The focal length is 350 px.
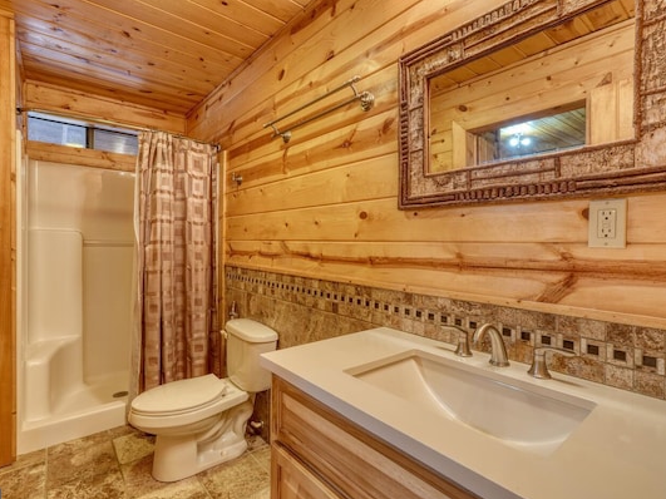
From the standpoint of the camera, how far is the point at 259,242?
210 cm

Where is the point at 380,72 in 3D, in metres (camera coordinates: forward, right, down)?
(1.37, 0.19, -0.70)

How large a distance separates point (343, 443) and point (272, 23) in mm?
2017

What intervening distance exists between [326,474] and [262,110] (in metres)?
1.89

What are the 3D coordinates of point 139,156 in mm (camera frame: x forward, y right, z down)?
(2077, -1184, -572)

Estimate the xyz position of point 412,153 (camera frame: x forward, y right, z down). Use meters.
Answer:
(1.22, 0.27, -0.34)

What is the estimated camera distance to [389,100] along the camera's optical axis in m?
1.32

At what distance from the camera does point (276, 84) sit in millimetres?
1961

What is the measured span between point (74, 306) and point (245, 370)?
1.62 metres

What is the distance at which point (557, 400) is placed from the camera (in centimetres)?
80

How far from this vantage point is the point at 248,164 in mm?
2195

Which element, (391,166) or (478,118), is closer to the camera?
(478,118)

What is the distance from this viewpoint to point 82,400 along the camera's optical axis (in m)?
2.34

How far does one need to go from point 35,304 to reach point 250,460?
1.91 meters

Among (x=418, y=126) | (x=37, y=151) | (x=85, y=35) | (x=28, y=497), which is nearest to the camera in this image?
(x=418, y=126)

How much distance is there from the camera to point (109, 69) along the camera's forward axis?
2.29 metres

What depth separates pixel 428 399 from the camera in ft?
3.35

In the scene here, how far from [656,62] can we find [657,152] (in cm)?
19

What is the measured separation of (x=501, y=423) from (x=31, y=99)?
131 inches

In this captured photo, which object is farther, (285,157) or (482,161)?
(285,157)

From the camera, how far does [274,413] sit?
3.36 feet

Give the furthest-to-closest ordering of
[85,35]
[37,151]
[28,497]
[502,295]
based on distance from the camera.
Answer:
[37,151]
[85,35]
[28,497]
[502,295]

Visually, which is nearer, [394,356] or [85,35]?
[394,356]
